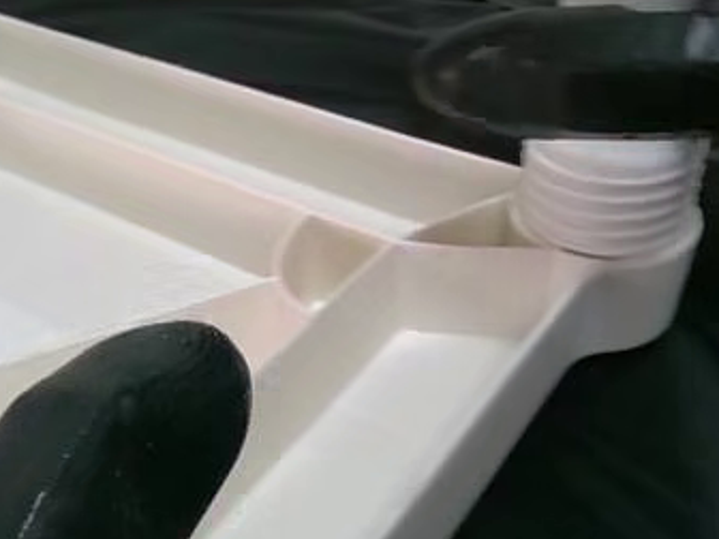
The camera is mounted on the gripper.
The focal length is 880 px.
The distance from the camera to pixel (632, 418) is 24.8 cm.
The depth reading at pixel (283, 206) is 26.8 cm.
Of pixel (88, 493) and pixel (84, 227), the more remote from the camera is pixel (84, 227).
